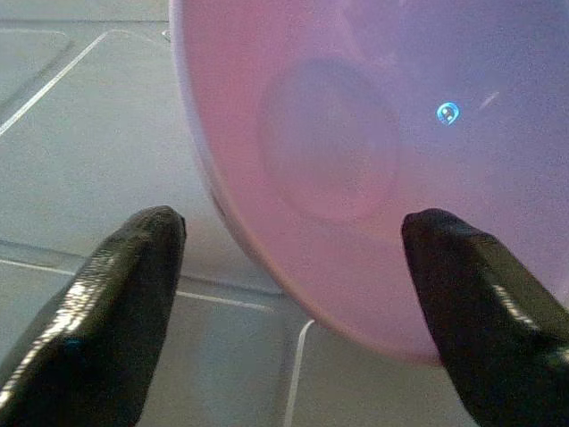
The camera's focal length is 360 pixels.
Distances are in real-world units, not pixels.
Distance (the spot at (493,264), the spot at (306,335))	2.2 inches
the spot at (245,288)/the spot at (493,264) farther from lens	the spot at (245,288)
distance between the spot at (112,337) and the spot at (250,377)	1.9 inches
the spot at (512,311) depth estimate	2.4 inches
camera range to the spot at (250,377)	3.8 inches
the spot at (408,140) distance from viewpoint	5.6 inches
